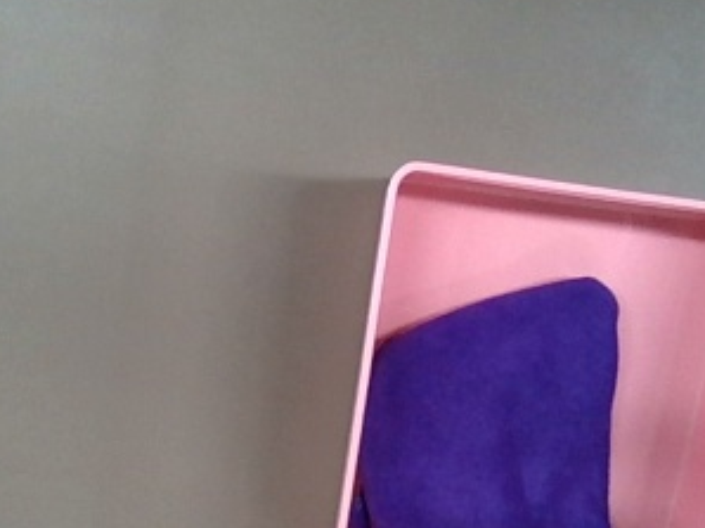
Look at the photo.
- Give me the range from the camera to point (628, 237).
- around 58.7 cm
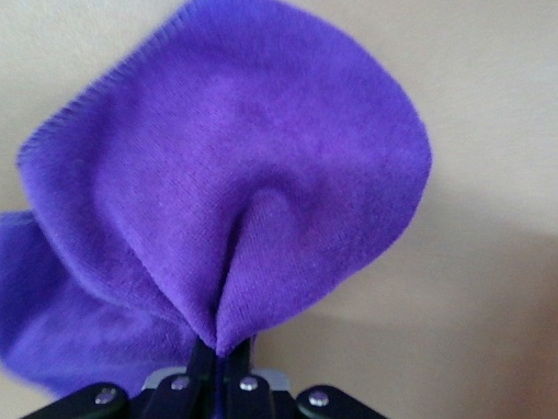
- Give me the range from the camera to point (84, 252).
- around 16.8 cm
